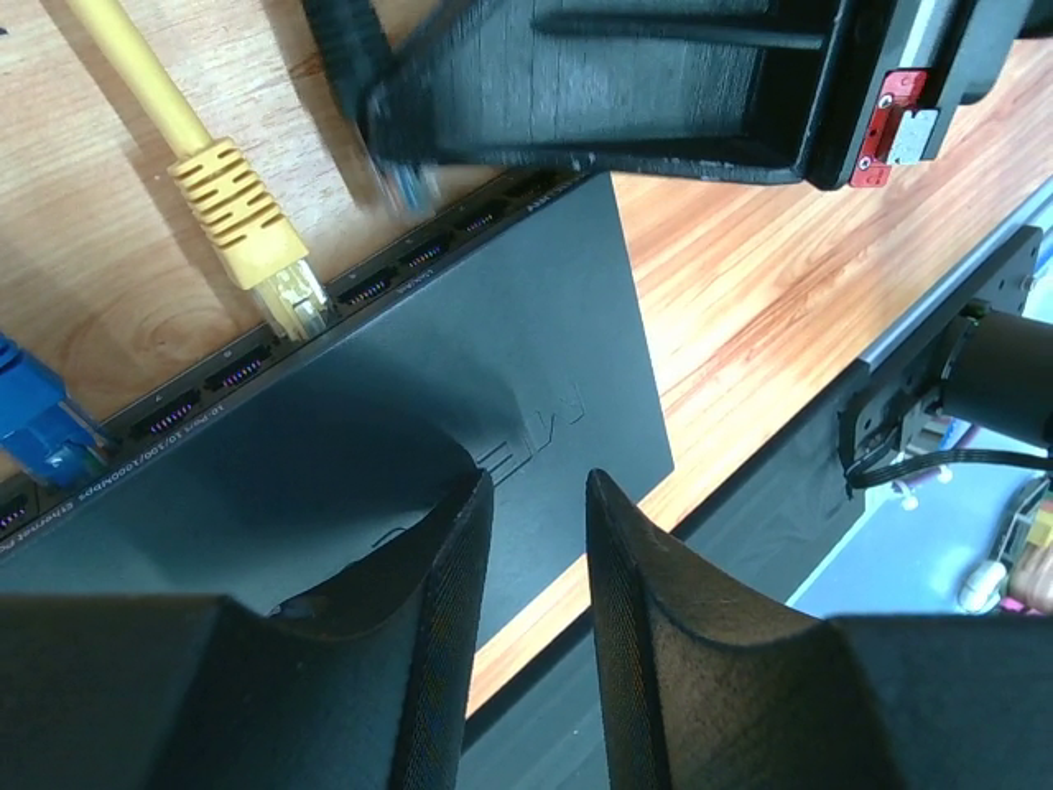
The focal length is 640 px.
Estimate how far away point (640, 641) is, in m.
0.071
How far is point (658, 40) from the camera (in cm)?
11.2
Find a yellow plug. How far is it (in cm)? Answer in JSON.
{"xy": [260, 250], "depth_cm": 10.8}
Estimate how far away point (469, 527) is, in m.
0.118
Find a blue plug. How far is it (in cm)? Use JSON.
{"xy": [50, 435], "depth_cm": 9.8}
